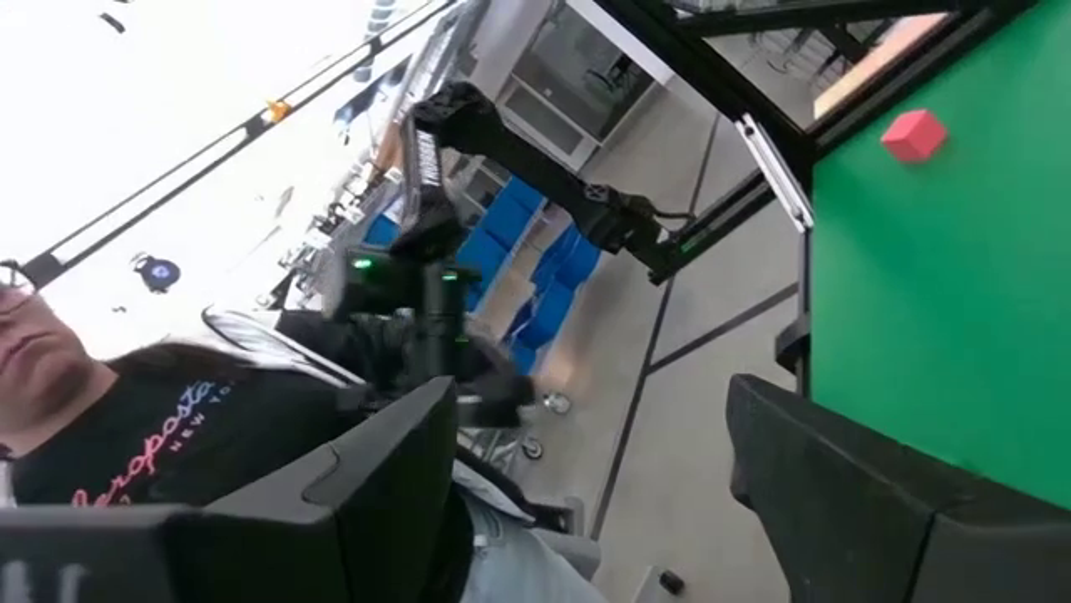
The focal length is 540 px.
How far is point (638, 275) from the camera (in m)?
3.438
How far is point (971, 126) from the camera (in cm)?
43.5
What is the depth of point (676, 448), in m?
1.944
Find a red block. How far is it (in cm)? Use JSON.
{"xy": [916, 134], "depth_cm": 44.6}
